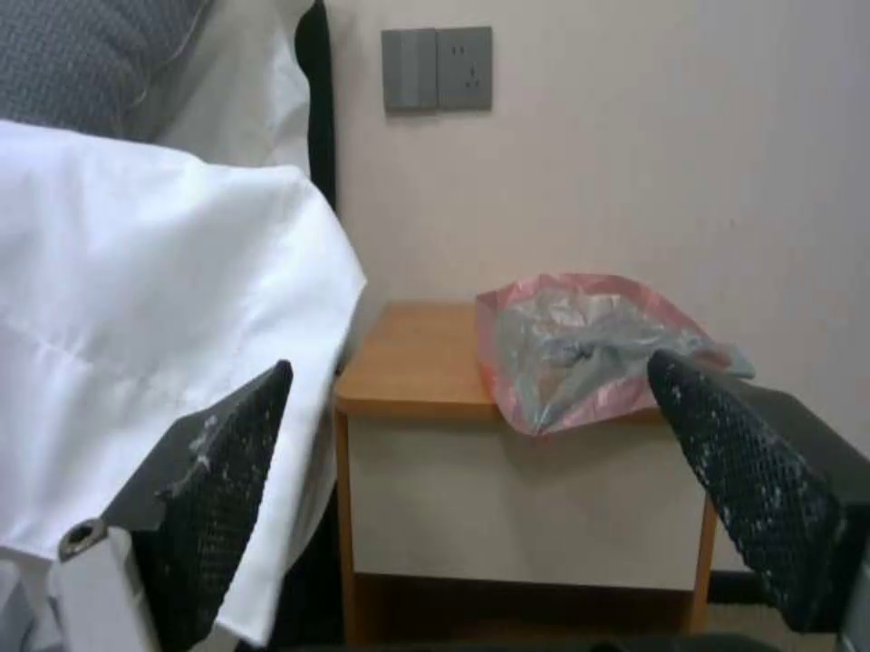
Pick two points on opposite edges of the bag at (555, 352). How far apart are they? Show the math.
Real size ≈ 24.0 cm
Edges: (485, 373), (686, 315)
Size in the image = sqrt((686 - 485)^2 + (373 - 315)^2) = 209 px
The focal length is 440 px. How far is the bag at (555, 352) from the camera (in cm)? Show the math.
Distance from the camera = focal length * real size / size in the image = 440 * 24.0 / 209 = 50.5 cm
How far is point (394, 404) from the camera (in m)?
0.443
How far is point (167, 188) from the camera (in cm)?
17.3
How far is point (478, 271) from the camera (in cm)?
73.3
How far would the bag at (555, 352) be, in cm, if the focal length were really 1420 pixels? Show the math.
Distance from the camera = focal length * real size / size in the image = 1420 * 24.0 / 209 = 163.1 cm
